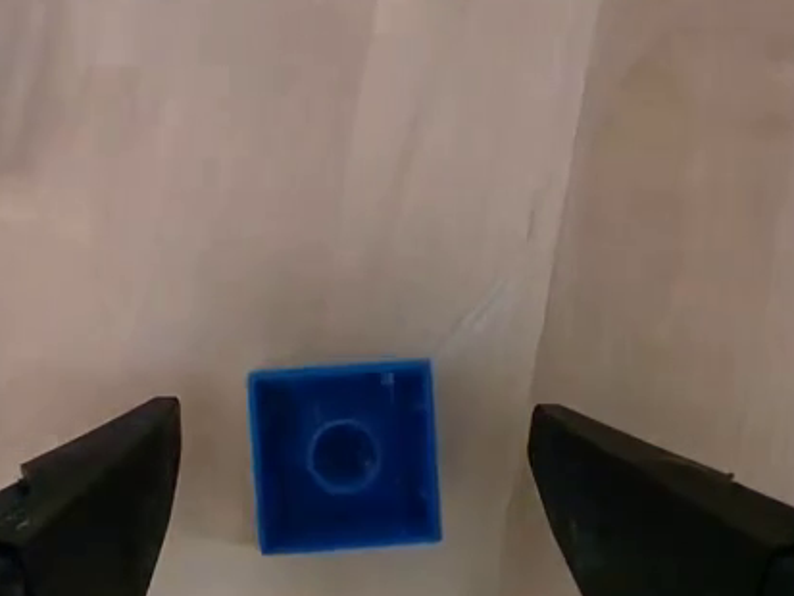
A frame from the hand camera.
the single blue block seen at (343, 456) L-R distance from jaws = 0.4 centimeters left.
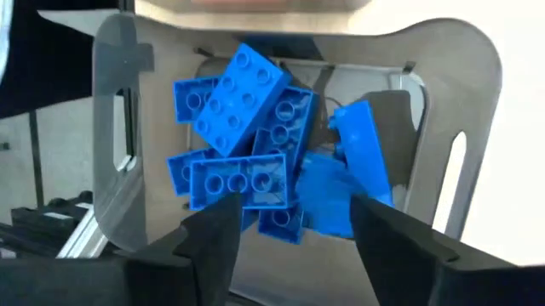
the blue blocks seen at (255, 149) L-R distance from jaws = 2.4 centimeters left.
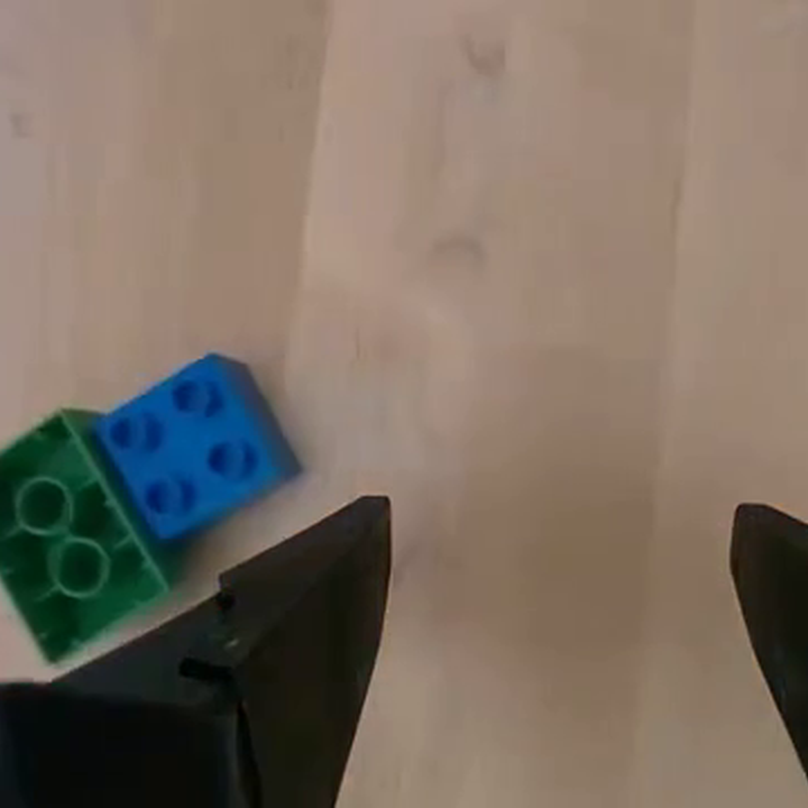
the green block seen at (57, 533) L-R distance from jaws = 10.9 centimeters left.
